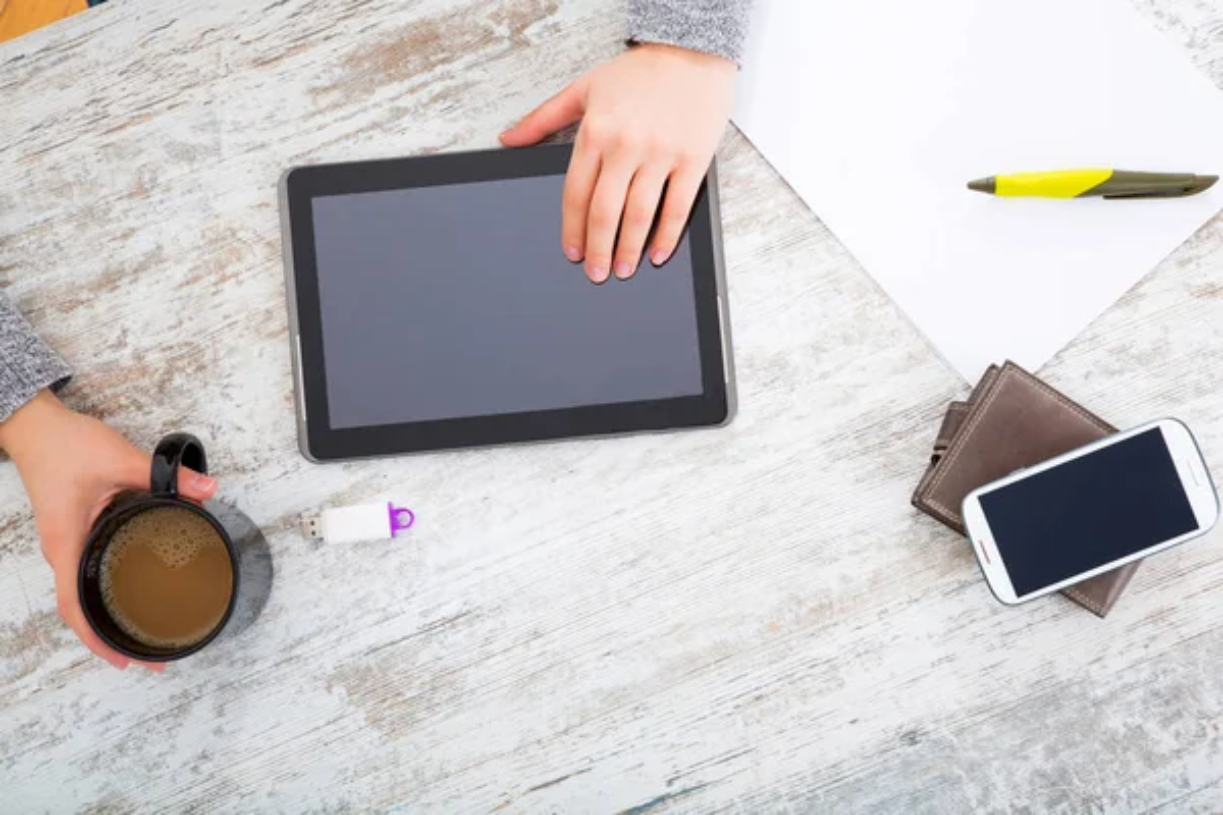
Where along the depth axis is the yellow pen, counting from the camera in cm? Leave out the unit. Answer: 75.0
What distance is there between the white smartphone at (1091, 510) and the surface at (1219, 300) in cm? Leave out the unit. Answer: 15.9
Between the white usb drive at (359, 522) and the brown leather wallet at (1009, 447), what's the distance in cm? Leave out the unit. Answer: 37.7
